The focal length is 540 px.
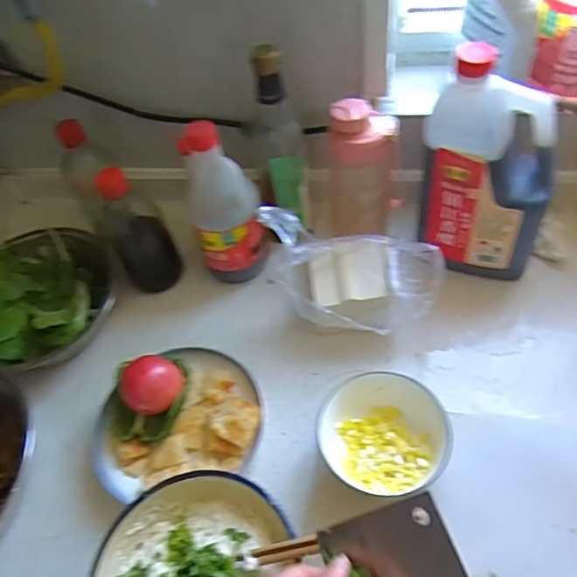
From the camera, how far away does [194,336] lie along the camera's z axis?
68.7cm

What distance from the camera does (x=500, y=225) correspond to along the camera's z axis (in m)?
0.597

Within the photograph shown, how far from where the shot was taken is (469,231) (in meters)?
0.629

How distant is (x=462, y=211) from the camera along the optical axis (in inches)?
23.75

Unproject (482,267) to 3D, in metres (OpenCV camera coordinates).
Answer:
(0.237, -0.026, 0.663)

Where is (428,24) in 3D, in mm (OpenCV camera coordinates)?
(178, -335, 686)

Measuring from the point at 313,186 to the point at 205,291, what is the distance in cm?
20.5

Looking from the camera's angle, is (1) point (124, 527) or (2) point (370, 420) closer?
(1) point (124, 527)

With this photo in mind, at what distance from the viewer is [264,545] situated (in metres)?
0.464

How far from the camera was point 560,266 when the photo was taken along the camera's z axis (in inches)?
26.80

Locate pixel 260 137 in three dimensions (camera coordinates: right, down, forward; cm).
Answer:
(-3.3, -18.1, 65.2)

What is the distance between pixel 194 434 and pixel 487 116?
1.445ft

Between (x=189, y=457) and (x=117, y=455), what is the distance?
7.8cm

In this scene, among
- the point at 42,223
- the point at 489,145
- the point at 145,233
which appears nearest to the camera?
the point at 489,145

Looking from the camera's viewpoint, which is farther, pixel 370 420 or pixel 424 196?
pixel 424 196

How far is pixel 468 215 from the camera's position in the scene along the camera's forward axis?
1.985 feet

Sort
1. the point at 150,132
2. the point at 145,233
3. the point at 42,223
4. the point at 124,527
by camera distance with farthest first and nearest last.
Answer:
the point at 42,223, the point at 150,132, the point at 145,233, the point at 124,527

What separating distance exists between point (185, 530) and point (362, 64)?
52.6 centimetres

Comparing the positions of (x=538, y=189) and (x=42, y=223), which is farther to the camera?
(x=42, y=223)

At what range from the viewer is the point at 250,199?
0.618 m

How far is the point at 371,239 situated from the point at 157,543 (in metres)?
0.378

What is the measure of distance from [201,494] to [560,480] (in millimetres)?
342

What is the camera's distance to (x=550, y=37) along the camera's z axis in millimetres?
583
